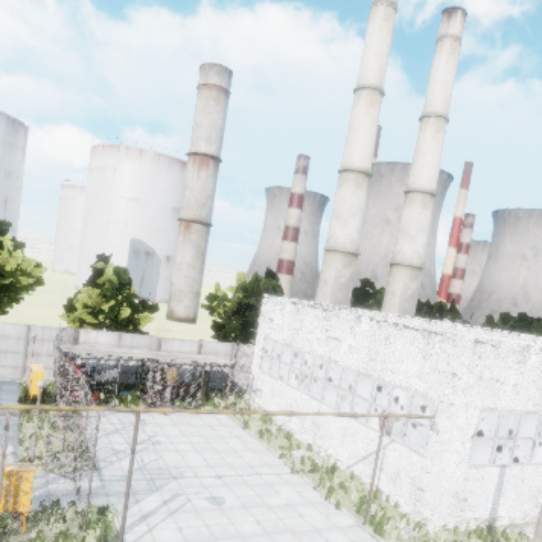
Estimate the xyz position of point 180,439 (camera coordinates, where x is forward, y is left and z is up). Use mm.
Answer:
(24559, 4752, -8922)

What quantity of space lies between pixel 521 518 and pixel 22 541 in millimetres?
20212

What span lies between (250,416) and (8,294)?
64.4 ft

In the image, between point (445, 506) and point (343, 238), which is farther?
point (343, 238)

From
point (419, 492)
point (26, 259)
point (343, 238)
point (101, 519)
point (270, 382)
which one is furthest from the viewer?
point (343, 238)

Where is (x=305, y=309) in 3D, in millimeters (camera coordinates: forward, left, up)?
(29480, -2081, -2530)

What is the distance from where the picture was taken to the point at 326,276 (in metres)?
38.7

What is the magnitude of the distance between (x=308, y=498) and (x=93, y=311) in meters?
21.2

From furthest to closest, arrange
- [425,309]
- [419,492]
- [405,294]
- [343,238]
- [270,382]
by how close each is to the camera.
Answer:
[425,309] → [405,294] → [343,238] → [270,382] → [419,492]

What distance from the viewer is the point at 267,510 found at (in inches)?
709

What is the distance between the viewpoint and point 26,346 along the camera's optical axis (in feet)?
102

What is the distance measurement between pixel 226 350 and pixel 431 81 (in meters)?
28.0

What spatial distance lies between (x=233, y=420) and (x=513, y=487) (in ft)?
52.2

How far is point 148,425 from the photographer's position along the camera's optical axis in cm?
2603

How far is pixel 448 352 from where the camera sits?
1932 centimetres

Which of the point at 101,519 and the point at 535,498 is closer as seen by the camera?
the point at 101,519

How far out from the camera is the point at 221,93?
83682 mm

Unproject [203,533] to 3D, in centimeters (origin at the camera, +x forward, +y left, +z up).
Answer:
(1558, 232, -903)

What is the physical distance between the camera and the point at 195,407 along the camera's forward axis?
1207 inches

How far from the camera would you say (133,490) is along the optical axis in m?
17.9

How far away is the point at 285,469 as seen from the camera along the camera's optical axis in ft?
74.2

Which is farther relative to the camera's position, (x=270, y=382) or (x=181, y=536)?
(x=270, y=382)

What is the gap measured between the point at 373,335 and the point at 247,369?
564 inches
